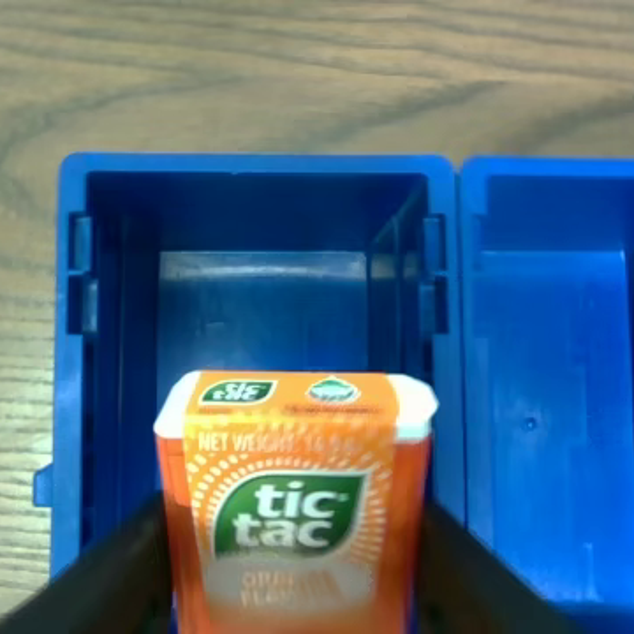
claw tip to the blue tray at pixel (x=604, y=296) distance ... 181 millimeters.
